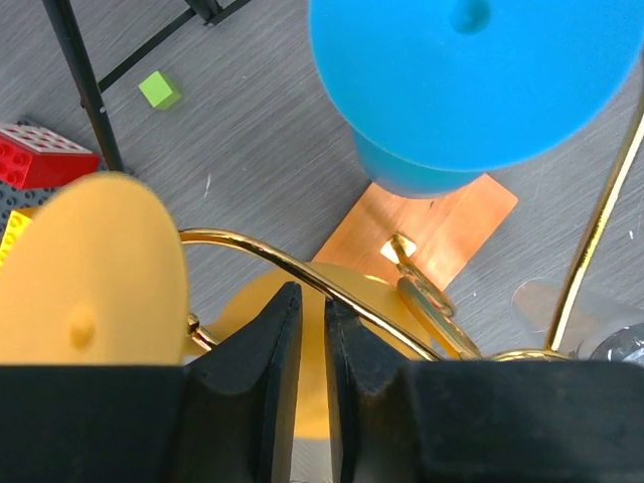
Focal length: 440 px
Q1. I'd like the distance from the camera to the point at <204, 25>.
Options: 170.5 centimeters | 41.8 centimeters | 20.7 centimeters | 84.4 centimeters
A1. 41.8 centimeters

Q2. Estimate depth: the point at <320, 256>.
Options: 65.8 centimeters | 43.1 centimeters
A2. 43.1 centimeters

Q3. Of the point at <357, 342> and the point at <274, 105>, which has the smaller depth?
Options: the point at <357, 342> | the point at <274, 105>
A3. the point at <357, 342>

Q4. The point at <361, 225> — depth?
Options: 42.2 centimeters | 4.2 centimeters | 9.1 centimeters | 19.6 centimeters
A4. 42.2 centimeters

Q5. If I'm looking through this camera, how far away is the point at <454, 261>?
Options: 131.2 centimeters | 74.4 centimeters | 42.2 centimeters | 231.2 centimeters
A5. 42.2 centimeters

